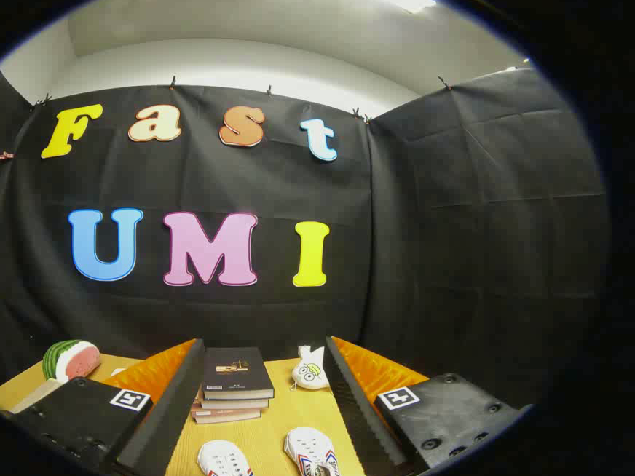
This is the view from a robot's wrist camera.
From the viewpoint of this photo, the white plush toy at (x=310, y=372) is 576 millimetres away.
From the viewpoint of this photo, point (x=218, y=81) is 904 millimetres away.
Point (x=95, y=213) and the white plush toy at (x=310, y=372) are 1001 millimetres apart.
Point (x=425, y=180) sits 997 millimetres from the camera.
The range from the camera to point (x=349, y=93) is 1275 millimetres.
